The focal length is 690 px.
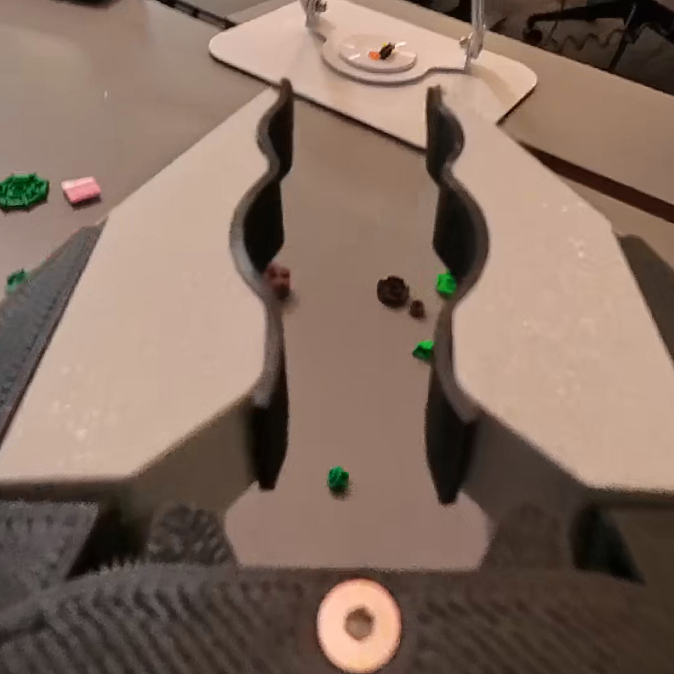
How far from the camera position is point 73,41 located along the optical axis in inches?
19.05

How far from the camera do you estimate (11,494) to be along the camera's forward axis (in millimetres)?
70

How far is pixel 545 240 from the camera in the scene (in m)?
0.090

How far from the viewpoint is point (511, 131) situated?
456 mm

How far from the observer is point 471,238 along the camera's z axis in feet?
0.316
